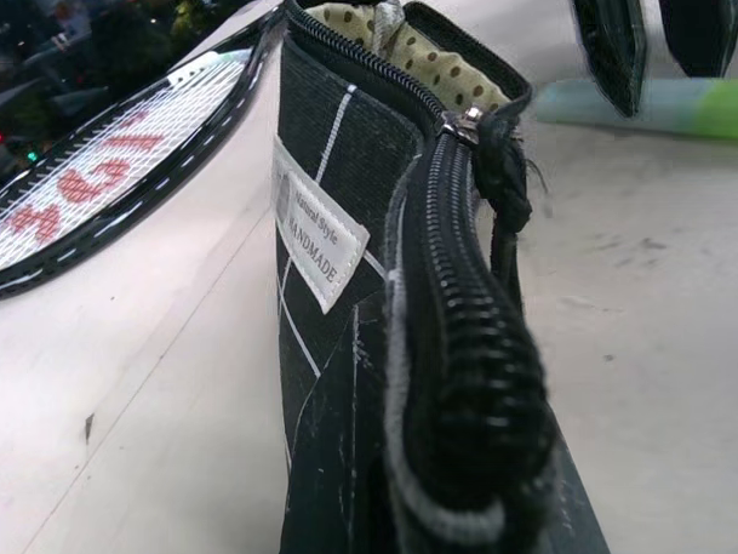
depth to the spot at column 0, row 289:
33.3 centimeters
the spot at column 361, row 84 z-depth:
11.3 centimeters
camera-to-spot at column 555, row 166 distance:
22.0 centimeters
